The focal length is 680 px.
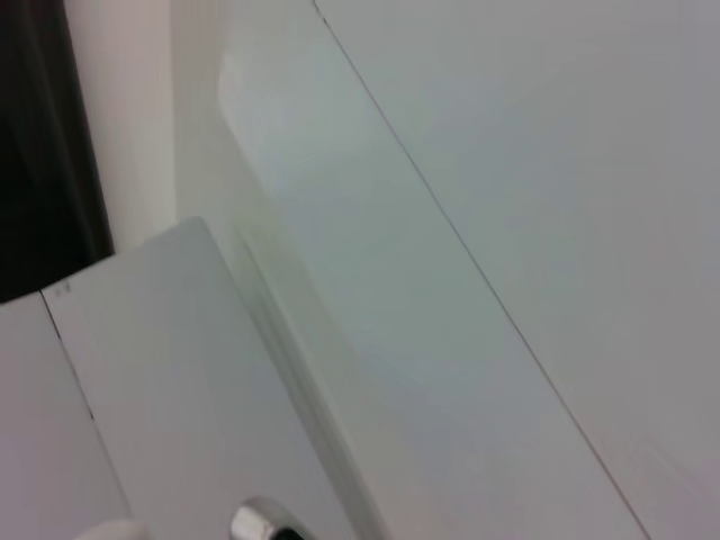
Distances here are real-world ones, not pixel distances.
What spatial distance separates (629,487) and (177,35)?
1106mm

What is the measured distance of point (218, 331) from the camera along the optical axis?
54.55 inches

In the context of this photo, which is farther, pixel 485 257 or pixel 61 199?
pixel 61 199

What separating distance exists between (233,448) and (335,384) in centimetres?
30.7

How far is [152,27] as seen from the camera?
142.7 centimetres

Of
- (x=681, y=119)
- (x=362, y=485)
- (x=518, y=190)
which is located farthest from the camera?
(x=362, y=485)

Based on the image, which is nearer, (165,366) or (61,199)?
(165,366)

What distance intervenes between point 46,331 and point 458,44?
3.910 ft

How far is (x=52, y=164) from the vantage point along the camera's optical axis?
3620 mm

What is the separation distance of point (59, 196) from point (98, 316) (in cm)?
282.7

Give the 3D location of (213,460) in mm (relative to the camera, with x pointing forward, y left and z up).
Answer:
(1310, 296, -361)

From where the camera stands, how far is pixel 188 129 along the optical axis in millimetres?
1452

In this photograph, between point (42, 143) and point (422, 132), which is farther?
point (42, 143)

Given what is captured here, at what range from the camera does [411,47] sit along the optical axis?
57.3cm

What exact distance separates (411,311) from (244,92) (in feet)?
1.383

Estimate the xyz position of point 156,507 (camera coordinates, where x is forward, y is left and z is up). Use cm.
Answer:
(129.2, 39.6, -44.3)

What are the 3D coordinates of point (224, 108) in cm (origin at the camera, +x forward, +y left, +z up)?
(104.6, 21.9, 25.0)

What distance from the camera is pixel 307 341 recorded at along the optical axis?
4.016ft

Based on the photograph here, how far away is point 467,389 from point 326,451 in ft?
2.205

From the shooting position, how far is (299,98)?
31.42 inches

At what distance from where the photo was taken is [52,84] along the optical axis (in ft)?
8.649

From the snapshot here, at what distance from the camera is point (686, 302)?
42.4 centimetres

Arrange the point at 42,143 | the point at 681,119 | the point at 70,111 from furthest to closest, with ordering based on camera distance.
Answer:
1. the point at 42,143
2. the point at 70,111
3. the point at 681,119
